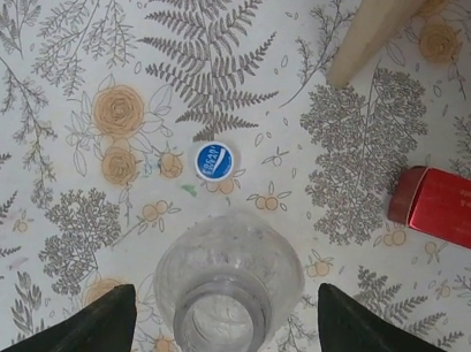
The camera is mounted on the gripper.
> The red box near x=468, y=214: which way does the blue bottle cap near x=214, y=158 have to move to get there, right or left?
Right.
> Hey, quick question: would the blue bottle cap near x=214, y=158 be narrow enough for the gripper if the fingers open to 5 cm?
Yes.
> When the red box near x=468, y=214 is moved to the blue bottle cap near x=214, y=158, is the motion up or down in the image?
Up.
